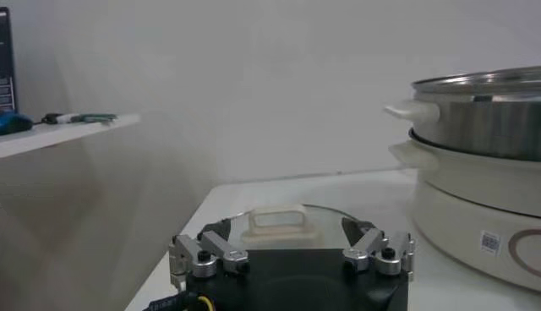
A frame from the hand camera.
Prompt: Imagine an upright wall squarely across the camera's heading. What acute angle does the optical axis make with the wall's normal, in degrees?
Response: about 15 deg

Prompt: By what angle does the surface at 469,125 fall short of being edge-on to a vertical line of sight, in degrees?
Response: about 2 deg

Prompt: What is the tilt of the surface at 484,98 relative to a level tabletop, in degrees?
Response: about 87 deg

